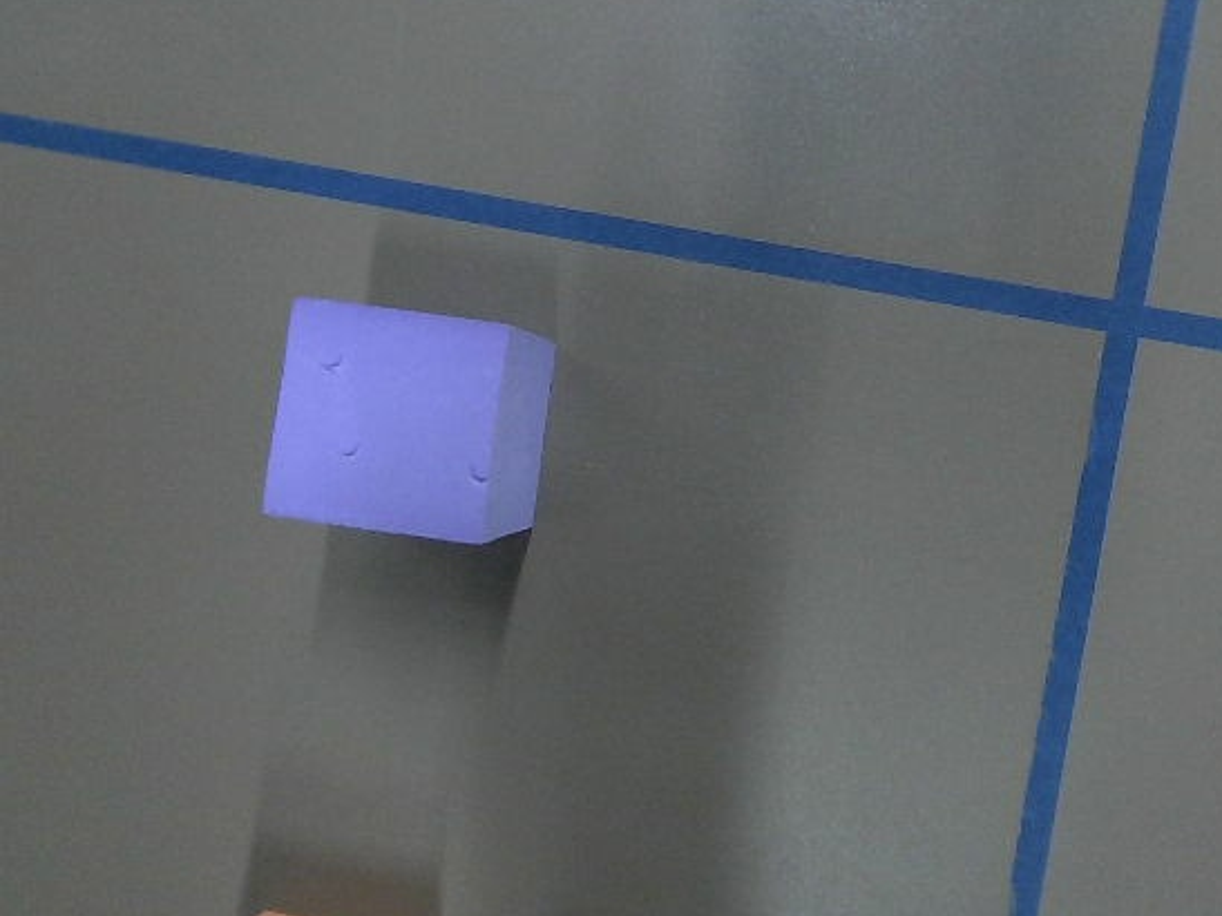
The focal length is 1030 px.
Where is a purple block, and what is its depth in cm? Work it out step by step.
Location: (409, 425)
Edges: (395, 531), (425, 314)
Apparent size = √((425 − 395)² + (531 − 314)²) = 219 px
Actual size ≈ 5.9 cm
Depth = focal length × actual size / apparent size = 1030 × 5.9 / 219 = 27.7 cm
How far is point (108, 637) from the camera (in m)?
0.34
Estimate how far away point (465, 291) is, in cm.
34.1
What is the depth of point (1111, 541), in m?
0.33
